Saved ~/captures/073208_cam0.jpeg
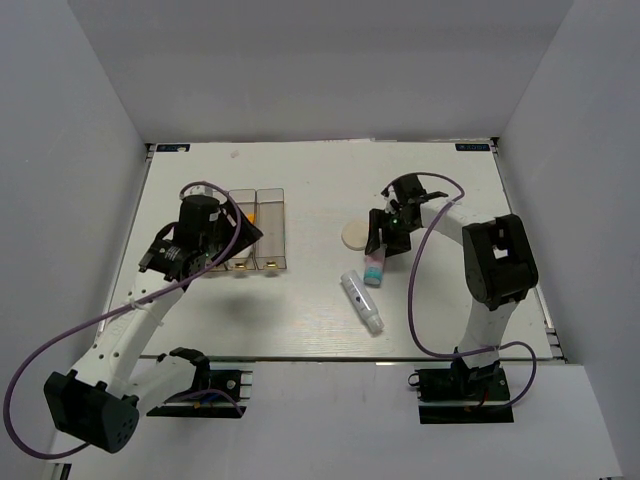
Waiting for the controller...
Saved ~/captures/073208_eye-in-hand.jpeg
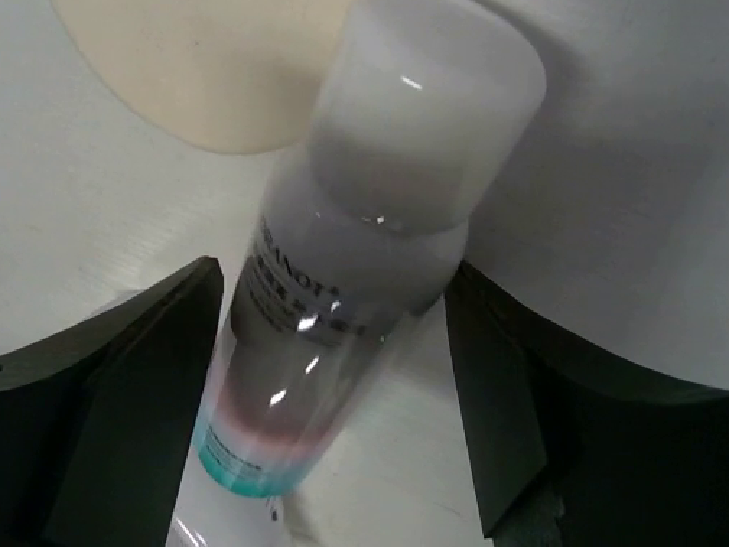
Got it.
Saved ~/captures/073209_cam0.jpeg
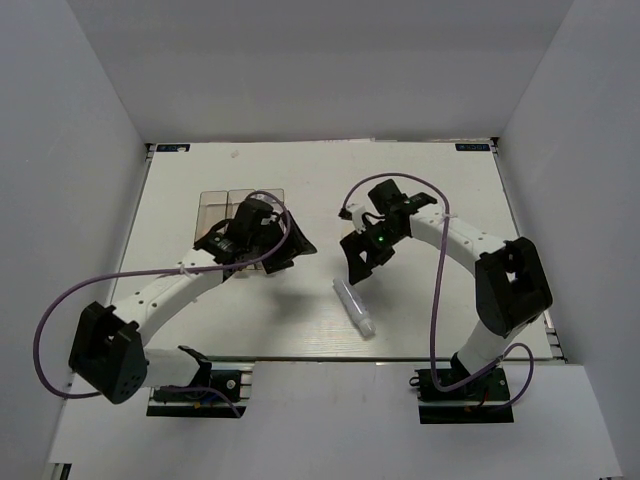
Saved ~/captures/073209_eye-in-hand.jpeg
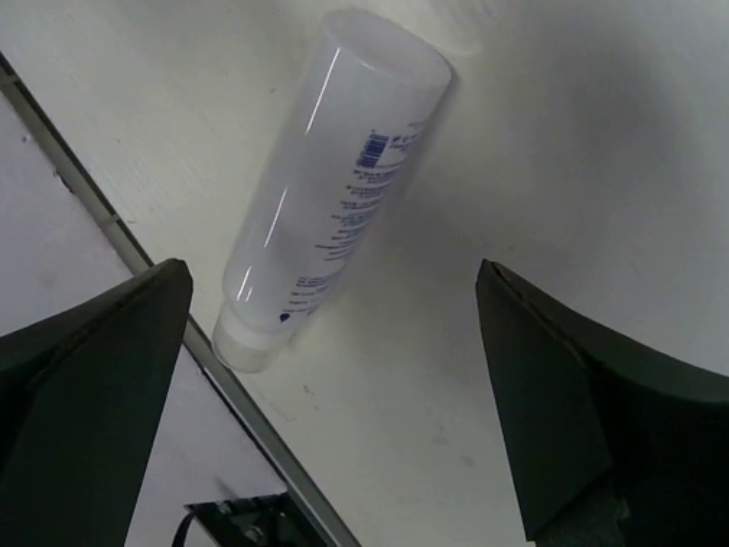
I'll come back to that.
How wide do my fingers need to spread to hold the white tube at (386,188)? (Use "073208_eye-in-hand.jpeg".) approximately 4.2 cm
